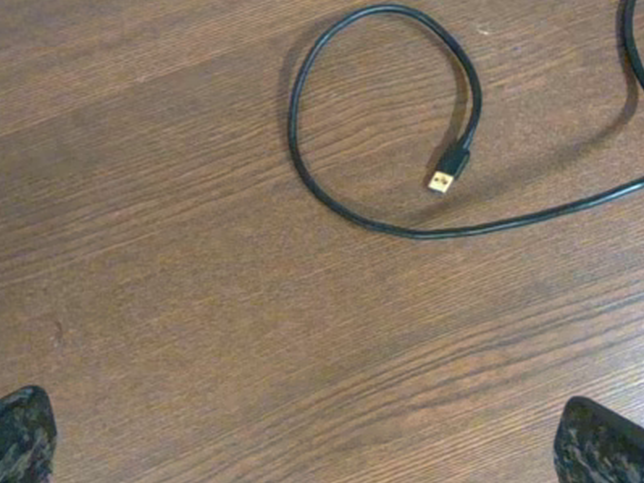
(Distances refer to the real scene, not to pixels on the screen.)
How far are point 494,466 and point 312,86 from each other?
262 millimetres

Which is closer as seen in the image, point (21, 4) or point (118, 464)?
point (118, 464)

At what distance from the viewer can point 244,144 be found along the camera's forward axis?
348 mm

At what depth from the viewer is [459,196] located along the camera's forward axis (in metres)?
0.336

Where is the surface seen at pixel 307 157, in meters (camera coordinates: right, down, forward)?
(-0.010, -0.055, 0.345)

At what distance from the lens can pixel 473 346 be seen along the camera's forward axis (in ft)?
1.035

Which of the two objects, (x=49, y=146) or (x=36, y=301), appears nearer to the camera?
(x=36, y=301)

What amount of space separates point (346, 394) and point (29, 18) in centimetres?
34.6

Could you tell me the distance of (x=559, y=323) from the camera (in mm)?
317

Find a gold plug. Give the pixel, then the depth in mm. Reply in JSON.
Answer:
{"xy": [439, 181], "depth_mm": 335}

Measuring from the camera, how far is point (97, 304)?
0.328 m

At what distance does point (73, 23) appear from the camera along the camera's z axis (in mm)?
373

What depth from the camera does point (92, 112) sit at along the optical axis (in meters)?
0.357

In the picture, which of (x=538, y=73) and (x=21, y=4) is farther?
(x=21, y=4)

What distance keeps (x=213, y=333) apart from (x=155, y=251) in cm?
6.5

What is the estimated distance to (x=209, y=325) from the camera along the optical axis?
0.323m

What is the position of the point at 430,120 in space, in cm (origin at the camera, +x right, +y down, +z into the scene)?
(7.2, -8.0, 34.8)

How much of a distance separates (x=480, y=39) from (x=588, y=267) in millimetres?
168
